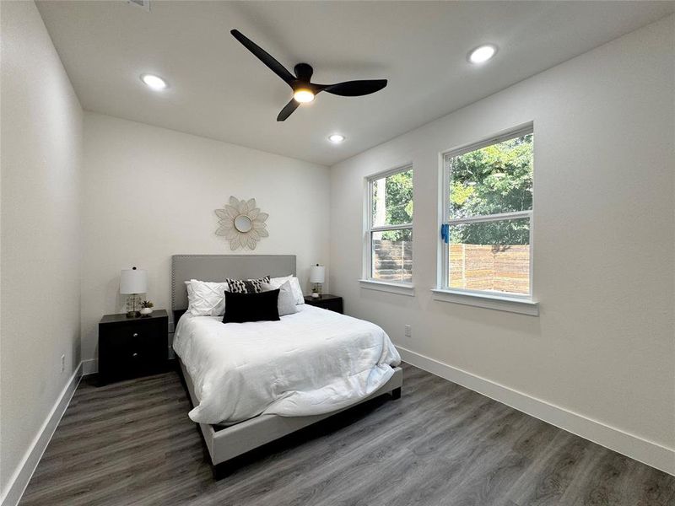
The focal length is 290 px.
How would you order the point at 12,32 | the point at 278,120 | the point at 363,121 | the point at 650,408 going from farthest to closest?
the point at 363,121 → the point at 278,120 → the point at 650,408 → the point at 12,32

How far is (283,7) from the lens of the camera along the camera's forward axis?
1.72 metres

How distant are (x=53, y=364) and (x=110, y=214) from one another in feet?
5.53

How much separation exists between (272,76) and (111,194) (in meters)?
2.26

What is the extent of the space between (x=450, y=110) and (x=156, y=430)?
3.79 m

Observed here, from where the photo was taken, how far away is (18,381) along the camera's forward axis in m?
1.51

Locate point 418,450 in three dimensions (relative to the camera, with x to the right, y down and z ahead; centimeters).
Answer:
(55, 133, 192)

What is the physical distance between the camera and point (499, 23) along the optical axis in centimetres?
182

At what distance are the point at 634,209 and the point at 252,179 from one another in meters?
3.90

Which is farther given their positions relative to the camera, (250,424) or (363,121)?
(363,121)

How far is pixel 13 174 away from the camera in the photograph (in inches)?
57.2

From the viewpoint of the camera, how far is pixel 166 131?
11.3 ft

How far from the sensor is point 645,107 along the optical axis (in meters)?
1.84

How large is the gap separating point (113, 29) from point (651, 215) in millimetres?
3698

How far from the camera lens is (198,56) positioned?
2.14m

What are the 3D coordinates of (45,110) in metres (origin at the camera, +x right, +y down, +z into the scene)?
(-1.93, -0.94, 1.89)

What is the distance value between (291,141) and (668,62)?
3.32 m

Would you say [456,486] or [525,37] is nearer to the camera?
[456,486]

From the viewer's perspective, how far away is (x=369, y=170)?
4012 mm

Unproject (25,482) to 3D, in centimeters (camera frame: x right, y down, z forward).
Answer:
(-169, 125, 155)

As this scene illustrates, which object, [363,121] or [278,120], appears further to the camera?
[363,121]

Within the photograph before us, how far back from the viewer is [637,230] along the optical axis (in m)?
1.86

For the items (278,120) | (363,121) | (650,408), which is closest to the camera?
(650,408)
